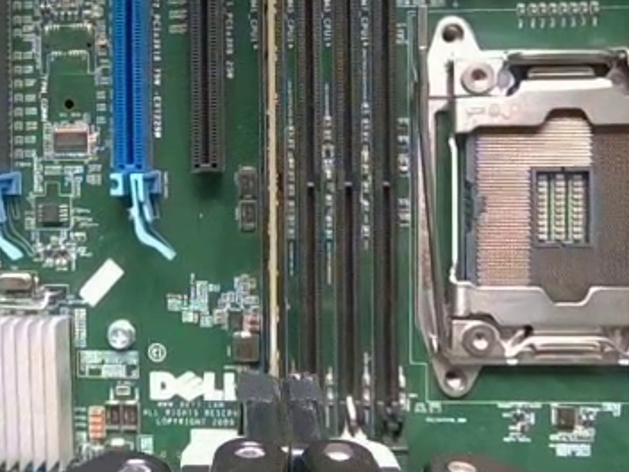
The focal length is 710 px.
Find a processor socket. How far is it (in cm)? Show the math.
Location: (561, 201)
Endpoints: (567, 50), (567, 363)
Size in the image = 363 - 50 = 313 px
Physical size: about 8.3 cm
Depth = focal length * physical size / size in the image = 710 * 8.3 / 313 = 18.8 cm
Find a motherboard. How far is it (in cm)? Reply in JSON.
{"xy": [288, 68], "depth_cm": 19.5}
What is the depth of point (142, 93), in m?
0.193
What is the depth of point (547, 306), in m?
0.186
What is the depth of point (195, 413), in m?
0.200
